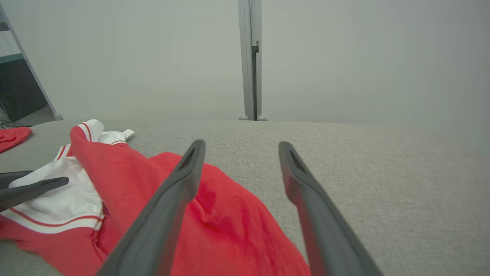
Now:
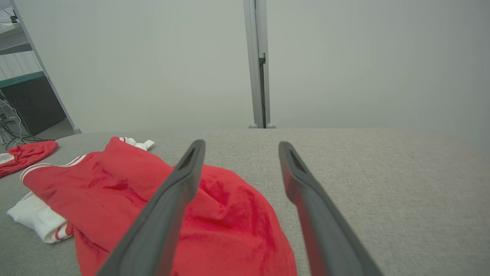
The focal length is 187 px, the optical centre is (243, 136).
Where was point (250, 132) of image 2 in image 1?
[239, 124]
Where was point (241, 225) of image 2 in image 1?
[221, 227]
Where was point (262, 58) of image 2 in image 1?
[255, 46]
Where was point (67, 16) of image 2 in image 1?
out of view
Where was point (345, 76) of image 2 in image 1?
[339, 70]
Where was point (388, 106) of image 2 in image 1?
[381, 102]
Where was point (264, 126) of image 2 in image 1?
[255, 118]
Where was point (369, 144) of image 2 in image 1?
[362, 140]
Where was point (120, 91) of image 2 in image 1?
[104, 76]
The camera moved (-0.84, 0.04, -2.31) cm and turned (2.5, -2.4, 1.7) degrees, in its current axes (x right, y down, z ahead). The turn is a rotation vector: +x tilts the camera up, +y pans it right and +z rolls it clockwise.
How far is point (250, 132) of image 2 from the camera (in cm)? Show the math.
Match in image 1: (239, 124)
Lens distortion: small
Without the rotation = (239, 124) rotated by (-2.5, 2.4, -1.7) degrees = (247, 132)
Disparity in x = 247 - 250 = -3 px, too small to triangulate
Depth ≈ 42.8 cm
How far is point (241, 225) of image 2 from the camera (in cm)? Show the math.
Match in image 1: (221, 227)
Lens distortion: small
Without the rotation = (221, 227) rotated by (-2.5, 2.4, -1.7) degrees = (231, 237)
Disparity in y = 237 - 225 = 12 px
Pixels from centre = 237 - 136 = 101 px
Depth = (focal length × move down - pixels from centre × move ahead) / disparity = (187 × 0.04 - 101 × (-2.31)) / 12 = (7.48 - (-233.31)) / 12 = 240.79 / 12 = 20.1 cm
